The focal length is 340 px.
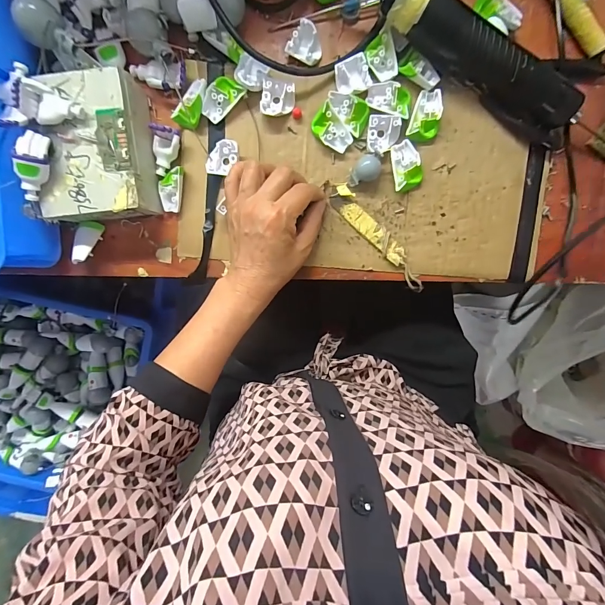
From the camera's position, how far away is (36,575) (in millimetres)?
194

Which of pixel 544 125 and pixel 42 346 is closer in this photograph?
pixel 544 125

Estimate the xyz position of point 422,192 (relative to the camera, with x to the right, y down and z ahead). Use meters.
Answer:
(0.122, -0.112, 0.342)

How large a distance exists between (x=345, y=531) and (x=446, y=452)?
74 millimetres

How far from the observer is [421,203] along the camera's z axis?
1.128ft

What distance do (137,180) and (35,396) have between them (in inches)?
21.00

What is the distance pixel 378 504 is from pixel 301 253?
21.1cm

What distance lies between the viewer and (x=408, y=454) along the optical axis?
19.7 centimetres

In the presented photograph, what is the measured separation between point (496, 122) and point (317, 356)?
30.4 cm

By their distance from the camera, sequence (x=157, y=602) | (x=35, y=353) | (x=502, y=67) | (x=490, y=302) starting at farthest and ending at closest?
1. (x=35, y=353)
2. (x=490, y=302)
3. (x=502, y=67)
4. (x=157, y=602)

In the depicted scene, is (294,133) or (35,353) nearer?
(294,133)

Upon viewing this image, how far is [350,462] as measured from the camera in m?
0.193

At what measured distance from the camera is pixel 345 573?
0.507 feet

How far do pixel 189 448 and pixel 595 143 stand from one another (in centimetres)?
49.3

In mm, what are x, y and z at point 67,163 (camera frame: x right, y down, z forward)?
(-212, -126, 305)

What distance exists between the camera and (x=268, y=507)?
0.165m

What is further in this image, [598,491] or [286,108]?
[286,108]

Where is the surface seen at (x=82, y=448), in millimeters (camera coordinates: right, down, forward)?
(-180, 120, 276)

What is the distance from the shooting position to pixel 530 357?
57.9 centimetres

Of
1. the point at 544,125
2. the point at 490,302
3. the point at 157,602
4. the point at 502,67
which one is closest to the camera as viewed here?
the point at 157,602

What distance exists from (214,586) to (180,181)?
0.323 meters

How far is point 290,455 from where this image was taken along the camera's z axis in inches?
7.69

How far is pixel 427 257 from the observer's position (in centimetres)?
35.2
